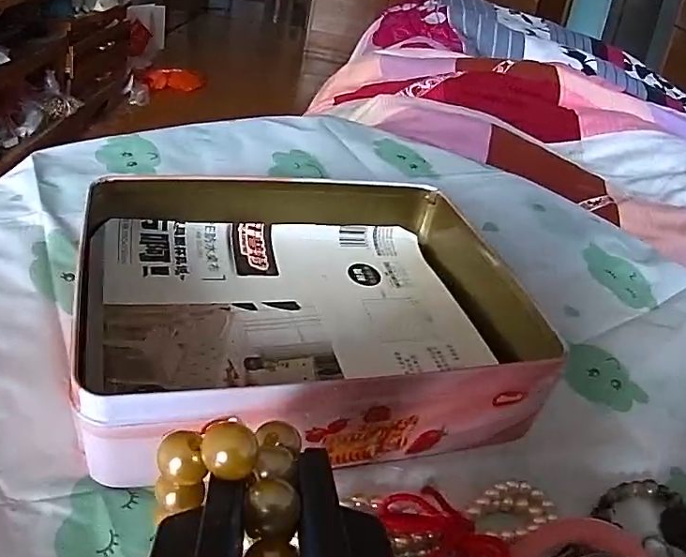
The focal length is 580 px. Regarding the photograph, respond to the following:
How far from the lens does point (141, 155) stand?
0.370 meters

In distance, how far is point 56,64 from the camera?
150.3 cm

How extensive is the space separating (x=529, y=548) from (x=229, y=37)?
346.8 cm

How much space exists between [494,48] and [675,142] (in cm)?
60.7

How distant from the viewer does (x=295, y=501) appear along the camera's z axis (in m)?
0.101

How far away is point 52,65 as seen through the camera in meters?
1.495

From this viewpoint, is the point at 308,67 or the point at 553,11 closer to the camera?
the point at 553,11

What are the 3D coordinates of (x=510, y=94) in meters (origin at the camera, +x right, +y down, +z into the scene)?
(0.275, -0.297, 0.875)

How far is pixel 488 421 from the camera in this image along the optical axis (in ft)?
0.754

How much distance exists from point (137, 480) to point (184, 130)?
30.0 cm

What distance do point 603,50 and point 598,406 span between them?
1844 mm

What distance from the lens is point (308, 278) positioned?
309 mm

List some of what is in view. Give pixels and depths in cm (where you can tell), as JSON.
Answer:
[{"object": "gold bead bracelet", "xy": [230, 448]}, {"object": "open pink tin", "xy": [446, 429], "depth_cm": 22.3}]

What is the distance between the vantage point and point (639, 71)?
1741 mm

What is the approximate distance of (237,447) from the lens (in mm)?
104

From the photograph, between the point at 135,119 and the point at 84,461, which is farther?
the point at 135,119

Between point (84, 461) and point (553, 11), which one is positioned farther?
point (553, 11)

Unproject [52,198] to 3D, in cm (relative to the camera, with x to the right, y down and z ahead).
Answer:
(-16.9, -5.0, 30.8)
